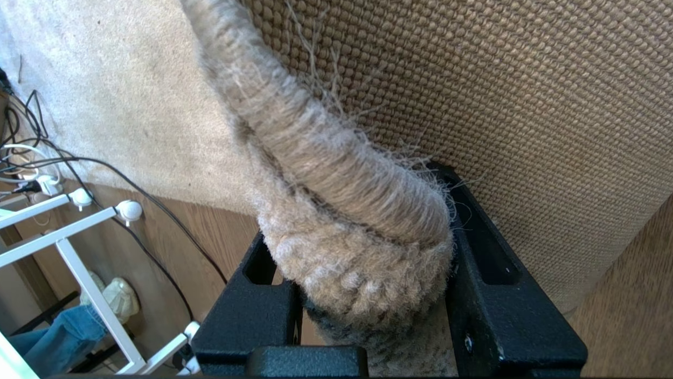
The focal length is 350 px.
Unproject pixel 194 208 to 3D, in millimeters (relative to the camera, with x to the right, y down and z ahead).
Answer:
(-299, 41, 729)

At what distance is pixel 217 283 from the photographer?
3.067ft

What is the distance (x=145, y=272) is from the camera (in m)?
1.148

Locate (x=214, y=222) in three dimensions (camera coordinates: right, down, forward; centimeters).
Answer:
(-25.7, 7.1, 73.1)

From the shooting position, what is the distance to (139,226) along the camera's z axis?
37.57 inches

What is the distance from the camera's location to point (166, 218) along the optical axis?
0.831m

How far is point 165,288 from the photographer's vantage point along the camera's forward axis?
3.770 ft

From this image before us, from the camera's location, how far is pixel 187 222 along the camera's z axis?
2.587ft

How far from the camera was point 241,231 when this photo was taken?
70.2cm

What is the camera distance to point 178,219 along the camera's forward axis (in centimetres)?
79.9

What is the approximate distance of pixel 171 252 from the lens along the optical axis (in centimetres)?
94.7
